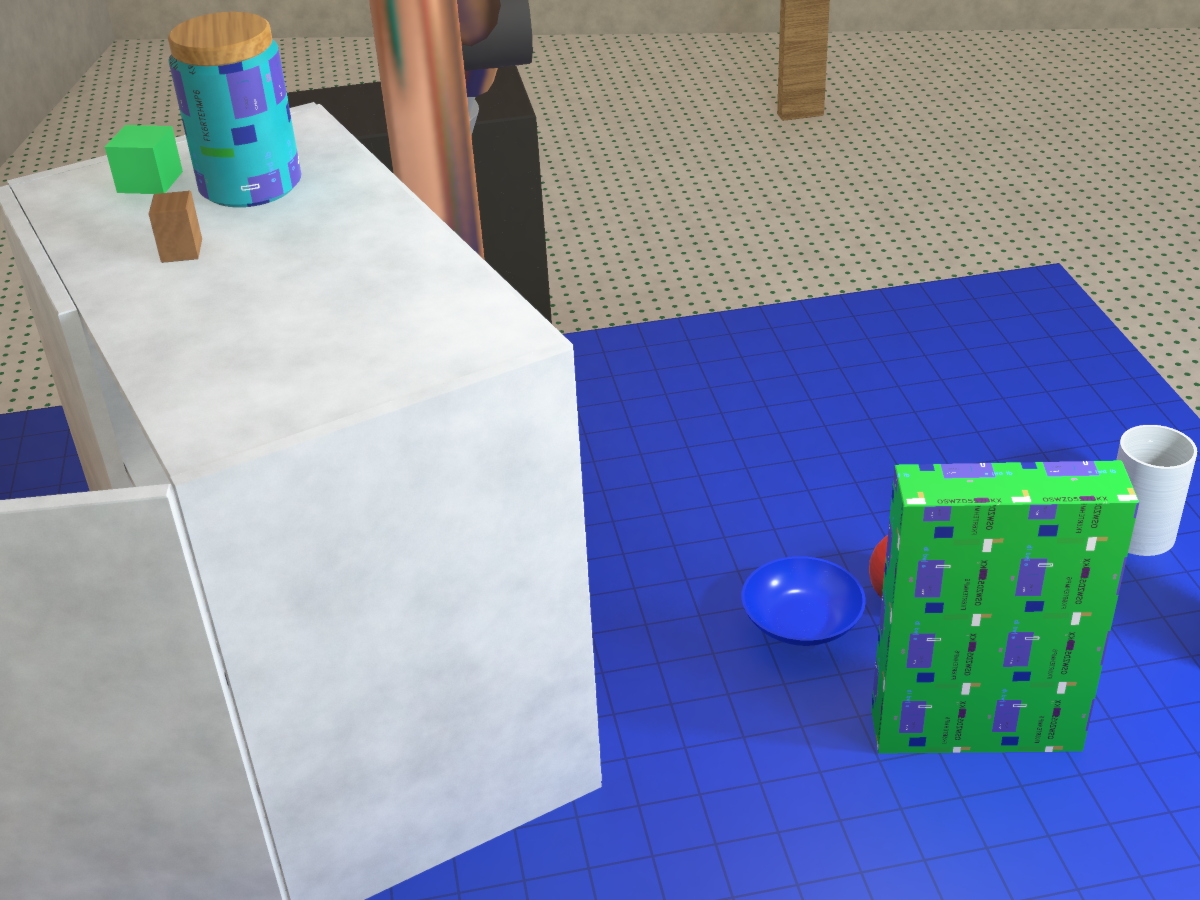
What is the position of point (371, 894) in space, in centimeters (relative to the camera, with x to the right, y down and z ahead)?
(-18.9, 36.7, 121.5)

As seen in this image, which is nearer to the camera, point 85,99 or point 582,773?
point 582,773

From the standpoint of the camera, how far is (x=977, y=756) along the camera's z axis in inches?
51.39

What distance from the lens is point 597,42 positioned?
4.744 metres

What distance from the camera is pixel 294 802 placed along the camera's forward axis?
111.3 cm

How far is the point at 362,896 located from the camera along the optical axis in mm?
1210

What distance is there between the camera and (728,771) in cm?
130.4

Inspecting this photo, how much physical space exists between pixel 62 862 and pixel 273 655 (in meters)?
0.251

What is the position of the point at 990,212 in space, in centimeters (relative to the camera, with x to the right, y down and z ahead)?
(98.9, -60.1, 372.8)

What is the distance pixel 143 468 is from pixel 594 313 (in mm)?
2296

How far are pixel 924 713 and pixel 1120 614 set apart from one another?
286 millimetres

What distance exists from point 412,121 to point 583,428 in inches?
20.28

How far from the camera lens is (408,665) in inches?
43.27

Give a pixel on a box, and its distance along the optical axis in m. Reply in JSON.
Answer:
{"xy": [998, 604], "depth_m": 1.200}

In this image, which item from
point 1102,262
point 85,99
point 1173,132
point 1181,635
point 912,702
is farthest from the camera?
point 85,99

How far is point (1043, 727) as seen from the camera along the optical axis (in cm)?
128.6

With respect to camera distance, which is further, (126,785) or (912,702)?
(912,702)

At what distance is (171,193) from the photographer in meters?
1.141

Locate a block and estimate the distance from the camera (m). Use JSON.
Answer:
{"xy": [175, 226], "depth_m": 1.127}
